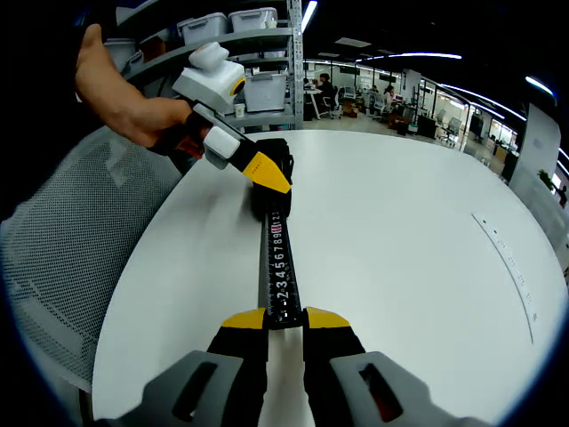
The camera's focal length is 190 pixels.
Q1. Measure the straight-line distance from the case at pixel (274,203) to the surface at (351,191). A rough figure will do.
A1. 0.14 meters

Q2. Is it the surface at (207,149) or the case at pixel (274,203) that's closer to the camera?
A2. The surface at (207,149)

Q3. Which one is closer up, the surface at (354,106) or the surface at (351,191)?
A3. The surface at (351,191)

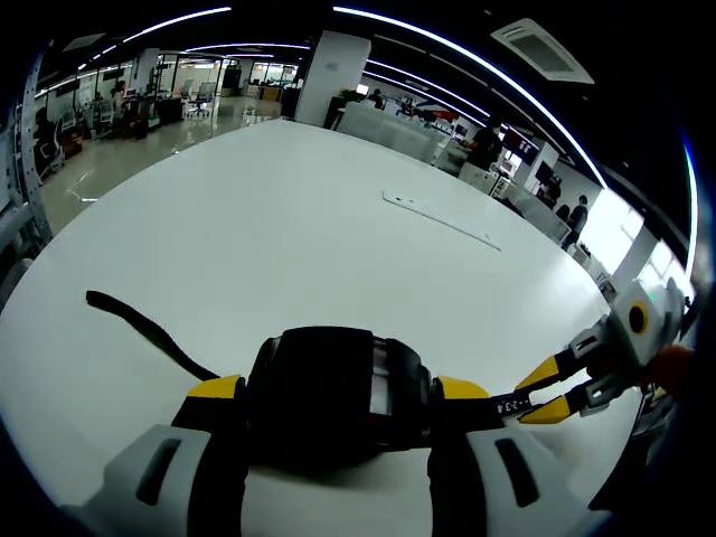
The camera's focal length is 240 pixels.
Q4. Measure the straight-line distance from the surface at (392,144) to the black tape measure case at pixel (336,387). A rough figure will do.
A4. 1.04 meters

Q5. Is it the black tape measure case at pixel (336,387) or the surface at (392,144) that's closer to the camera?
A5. The black tape measure case at pixel (336,387)

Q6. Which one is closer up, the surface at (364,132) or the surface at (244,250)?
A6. The surface at (244,250)

